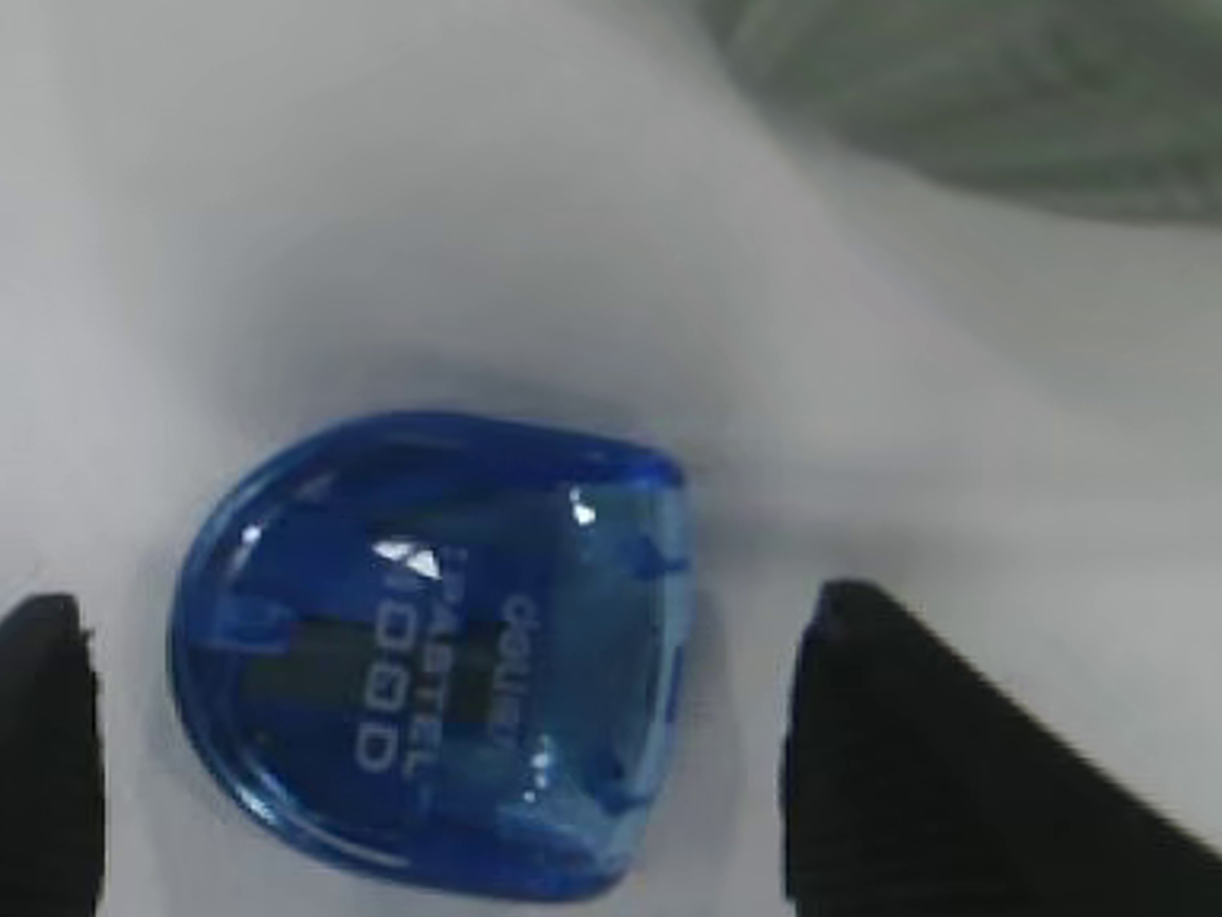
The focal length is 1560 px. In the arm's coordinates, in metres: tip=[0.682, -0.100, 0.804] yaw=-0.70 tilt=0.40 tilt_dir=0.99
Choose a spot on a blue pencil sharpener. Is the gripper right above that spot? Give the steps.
Blue pencil sharpener: pixel (443, 657)
Where the gripper would land: (433, 634)
Offset right in the image ≈ 0.001 m
Offset up in the image ≈ -0.002 m
Image right, in the arm's axes = (cos(yaw), sin(yaw)) = (cos(-0.70), sin(-0.70)) = (0.765, -0.644)
Image up, in the arm's axes = (-sin(yaw), cos(yaw)) = (0.644, 0.765)
Move = offset right × image right + offset up × image up = 0.001 × (0.765, -0.644) + (-0.002) × (0.644, 0.765) = (-0.001, -0.002) m
Target = tip + move = (0.682, -0.100) + (-0.001, -0.002) = (0.681, -0.102) m
Distance to move = √((-0.001)² + (-0.002)²) = 0.002 m
Lined up (within 0.02 m)? 0.002 < 0.02, so yes
